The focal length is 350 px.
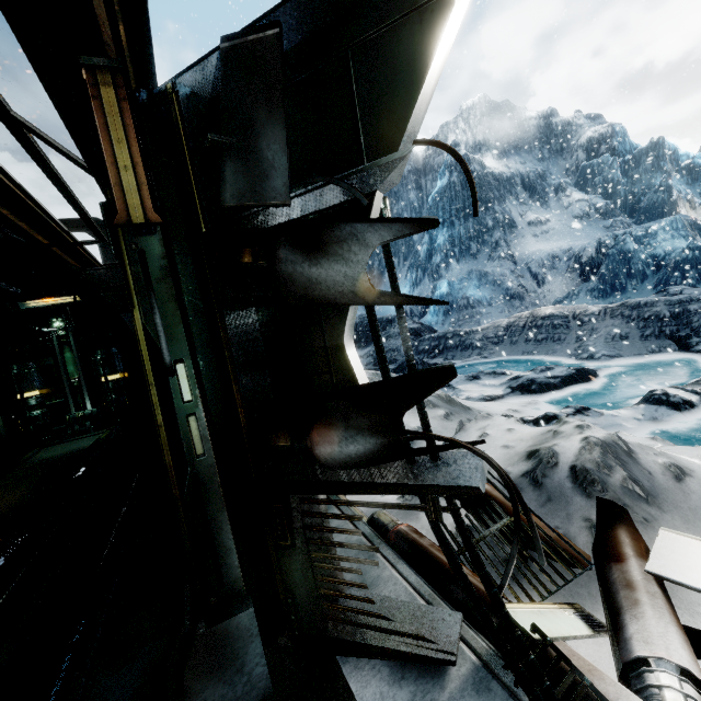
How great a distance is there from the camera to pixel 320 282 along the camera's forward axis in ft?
4.59

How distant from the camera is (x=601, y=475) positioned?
275cm

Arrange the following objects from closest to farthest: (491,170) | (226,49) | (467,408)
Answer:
(226,49) → (467,408) → (491,170)

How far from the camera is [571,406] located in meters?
6.64

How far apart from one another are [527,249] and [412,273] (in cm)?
1273

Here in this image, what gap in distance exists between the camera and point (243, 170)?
55.6 inches

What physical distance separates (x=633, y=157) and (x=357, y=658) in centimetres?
4944

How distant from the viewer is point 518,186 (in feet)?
131

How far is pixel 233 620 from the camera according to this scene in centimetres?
148

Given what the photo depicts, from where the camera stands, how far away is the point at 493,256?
30438 millimetres

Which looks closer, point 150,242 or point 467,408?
point 150,242

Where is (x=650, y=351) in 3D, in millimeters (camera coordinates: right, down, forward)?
(8841, 16, 10344)

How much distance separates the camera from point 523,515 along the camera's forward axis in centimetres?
235

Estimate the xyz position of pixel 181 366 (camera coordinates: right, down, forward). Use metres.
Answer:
(-0.71, 0.07, 1.47)

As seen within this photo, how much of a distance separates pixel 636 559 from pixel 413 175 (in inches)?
2125

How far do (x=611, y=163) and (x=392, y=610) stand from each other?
48.3 meters

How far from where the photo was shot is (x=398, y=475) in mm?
1425

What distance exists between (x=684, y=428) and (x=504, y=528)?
575 cm

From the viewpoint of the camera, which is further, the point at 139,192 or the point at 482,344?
the point at 482,344

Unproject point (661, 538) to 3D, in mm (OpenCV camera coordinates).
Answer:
(1832, 1109, 2068)

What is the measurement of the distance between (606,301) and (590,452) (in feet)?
82.0

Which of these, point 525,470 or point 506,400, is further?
point 506,400

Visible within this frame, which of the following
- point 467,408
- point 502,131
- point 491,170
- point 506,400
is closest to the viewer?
point 467,408
